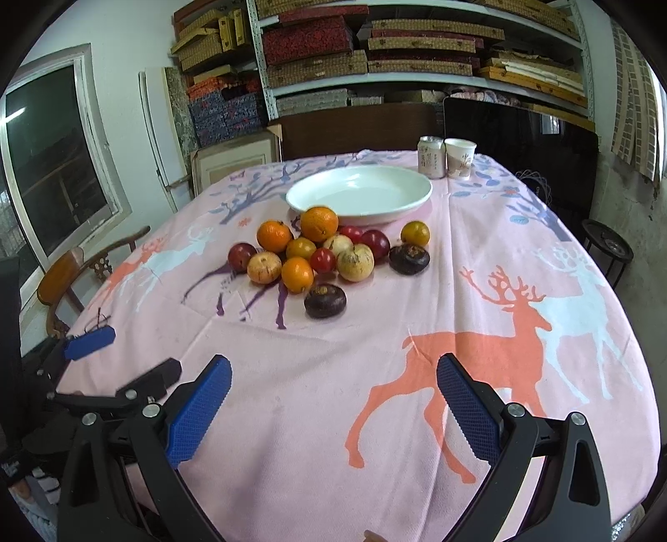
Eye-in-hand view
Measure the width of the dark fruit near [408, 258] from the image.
roughly 5 cm
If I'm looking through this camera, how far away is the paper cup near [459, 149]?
roughly 44 cm
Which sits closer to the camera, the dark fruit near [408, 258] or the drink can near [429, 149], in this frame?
the dark fruit
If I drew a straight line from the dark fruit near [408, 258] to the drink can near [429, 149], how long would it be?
roughly 35 cm
